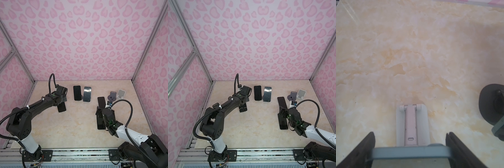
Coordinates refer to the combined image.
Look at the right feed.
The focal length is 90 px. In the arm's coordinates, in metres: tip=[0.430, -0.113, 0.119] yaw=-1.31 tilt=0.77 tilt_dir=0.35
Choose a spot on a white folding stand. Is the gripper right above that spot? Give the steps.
White folding stand: at (410, 123)
Spot straight below the gripper: (409, 138)
Gap right in the picture ≈ -0.002 m
Gap up in the picture ≈ 0.008 m
Picture right, in the arm's axes = (cos(yaw), sin(yaw)) = (cos(-1.31), sin(-1.31)) = (0.258, -0.966)
Picture up, in the arm's axes = (-sin(yaw), cos(yaw)) = (0.966, 0.258)
Move = gap right × picture right + gap up × picture up = -0.002 × (0.258, -0.966) + 0.008 × (0.966, 0.258) = (0.007, 0.004) m
New position = tip + move = (0.430, -0.113) + (0.007, 0.004) = (0.437, -0.109) m
Length of the move = √(0.007² + 0.004²) = 0.008 m
Lined up (within 0.02 m)? 0.008 < 0.02, so yes
